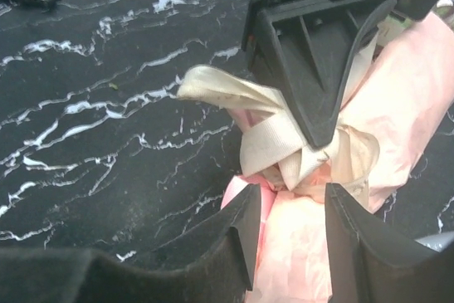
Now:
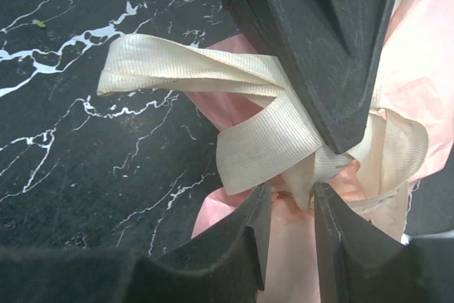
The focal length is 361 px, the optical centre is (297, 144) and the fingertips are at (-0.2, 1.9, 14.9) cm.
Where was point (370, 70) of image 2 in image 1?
[337, 100]
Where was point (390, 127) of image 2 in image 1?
[353, 139]
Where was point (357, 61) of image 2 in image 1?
[329, 94]
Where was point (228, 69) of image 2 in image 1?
[252, 92]
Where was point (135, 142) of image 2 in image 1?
[175, 166]
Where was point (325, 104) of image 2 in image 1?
[308, 117]
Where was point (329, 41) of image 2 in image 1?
[312, 82]
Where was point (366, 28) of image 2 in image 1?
[335, 77]
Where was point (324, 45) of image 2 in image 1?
[308, 84]
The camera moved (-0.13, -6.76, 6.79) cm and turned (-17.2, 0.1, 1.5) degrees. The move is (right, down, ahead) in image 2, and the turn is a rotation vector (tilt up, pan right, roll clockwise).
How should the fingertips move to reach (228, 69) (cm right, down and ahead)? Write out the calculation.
Match in image 1: (252, 92)
Lens distortion: small
With the camera's turn undone = (252, 92) rotated by (17.2, -0.1, -1.5) degrees = (244, -26)
Disparity in y = -26 - 69 = -95 px
Pixels from centre = -26 - 144 = -170 px
Depth = (focal length × move down - pixels from centre × move ahead) / disparity = (361 × (-6.76) - (-170) × 6.79) / (-95) = (-2440.36 - (-1154.3)) / (-95) = -1286.06 / (-95) = 13.5 cm
Right of the camera = (x - centre x) × depth / focal length = (228 - 297) × 13.5 / 361 = -2.6 cm
Down from the camera = (y - centre y) × depth / focal length = (69 - 144) × 13.5 / 361 = -2.8 cm
Offset = (right, down, depth) - fingertips = (-2.6, -2.8, 13.5) - (-0.2, 1.9, 14.9) = (-2.4, -4.7, -1.4) cm
If I closed now, would that point be between the fingertips? no
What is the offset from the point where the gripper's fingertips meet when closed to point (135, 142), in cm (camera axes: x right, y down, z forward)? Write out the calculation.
Match in image 1: (175, 166)
Lens distortion: small
With the camera's turn undone = (175, 166) rotated by (17.2, -0.1, -1.5) degrees = (170, 59)
Disparity in y = 59 - 142 = -83 px
Pixels from centre = 59 - 144 = -85 px
Depth = (focal length × move down - pixels from centre × move ahead) / disparity = (361 × (-6.76) - (-85) × 6.79) / (-83) = (-2440.36 - (-577.15)) / (-83) = -1863.21 / (-83) = 22.4 cm
Right of the camera = (x - centre x) × depth / focal length = (135 - 297) × 22.4 / 361 = -10.1 cm
Down from the camera = (y - centre y) × depth / focal length = (142 - 144) × 22.4 / 361 = -0.1 cm
Offset = (right, down, depth) - fingertips = (-10.1, -0.1, 22.4) - (-0.2, 1.9, 14.9) = (-9.9, -2.0, 7.5) cm
If I closed now, would that point be between the fingertips? no
